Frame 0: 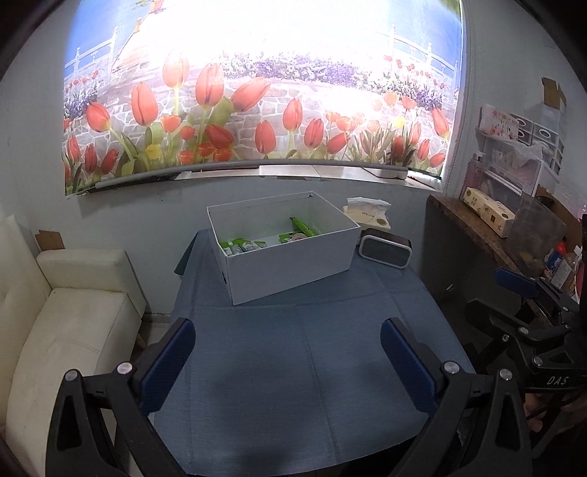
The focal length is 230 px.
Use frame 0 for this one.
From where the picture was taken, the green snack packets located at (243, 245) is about 55.4 centimeters away.
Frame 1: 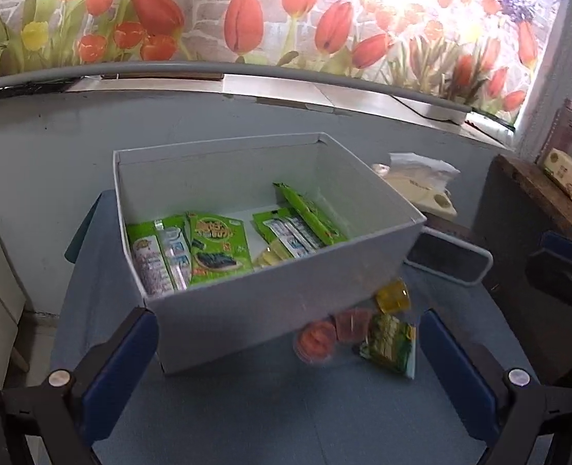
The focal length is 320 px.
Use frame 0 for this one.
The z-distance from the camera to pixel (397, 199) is 76.9 centimeters.
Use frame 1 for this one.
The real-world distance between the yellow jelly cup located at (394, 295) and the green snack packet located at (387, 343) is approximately 6.6 centimeters.
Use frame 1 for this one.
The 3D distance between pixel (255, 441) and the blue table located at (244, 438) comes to 0.9 centimeters.
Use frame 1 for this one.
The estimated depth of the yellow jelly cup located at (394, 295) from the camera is 35.3 centimeters.
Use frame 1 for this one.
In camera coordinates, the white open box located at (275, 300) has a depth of 25.8 centimeters.
